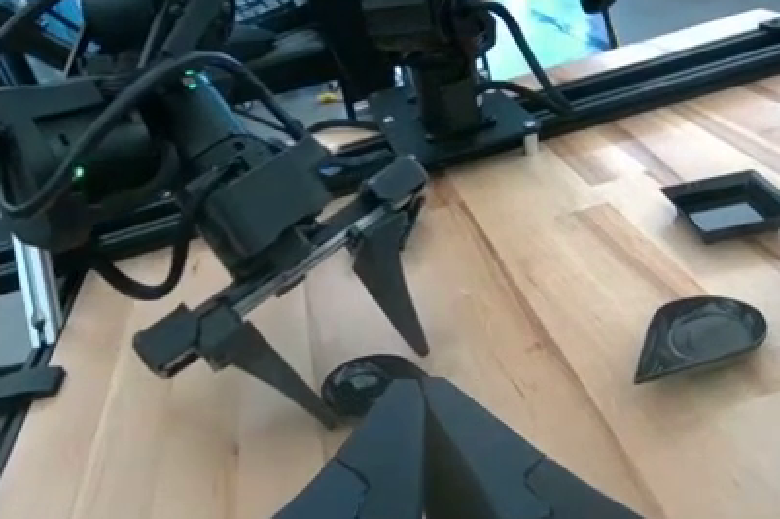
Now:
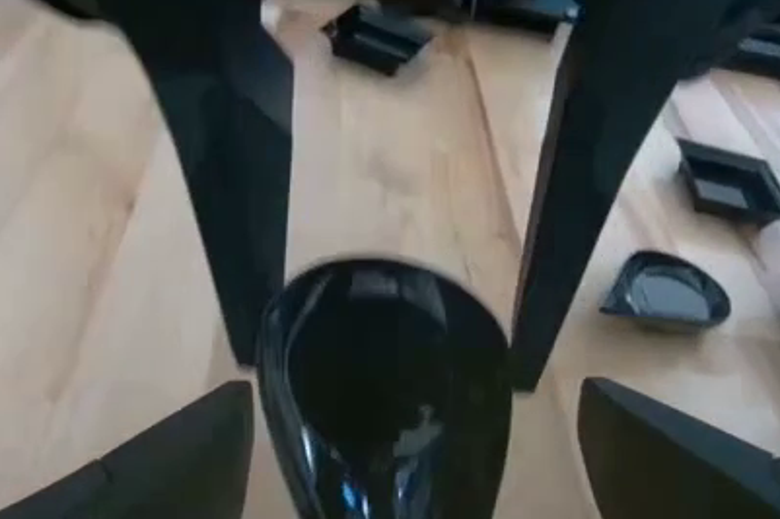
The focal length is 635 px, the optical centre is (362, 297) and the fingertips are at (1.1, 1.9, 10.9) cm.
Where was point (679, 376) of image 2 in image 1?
[747, 405]
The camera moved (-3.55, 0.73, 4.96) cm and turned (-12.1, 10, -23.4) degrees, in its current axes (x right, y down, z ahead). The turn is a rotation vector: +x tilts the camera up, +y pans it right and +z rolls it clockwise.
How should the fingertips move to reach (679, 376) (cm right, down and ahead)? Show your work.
Same point in image 1: (747, 405)
Lens distortion: small
With the camera's turn undone = (747, 405) rotated by (12.1, -10, 23.4) degrees = (562, 377)
Parallax in x = 562 - 679 = -117 px
Pixels from centre = 562 - 362 = 200 px
Depth = (focal length * move right - pixels from centre * move ahead) / parallax = (635 * (-3.55) - 200 * 4.96) / (-117) = (-2254.25 - 992) / (-117) = -3246.25 / (-117) = 27.7 cm
Right of the camera ~ 14.0 cm
Down from the camera ~ 3.5 cm
From the fingertips = (right, down, depth) - fingertips = (14.0, 3.5, 27.7) - (1.1, 1.9, 10.9) = (12.9, 1.6, 16.8) cm
Between the fingers? no
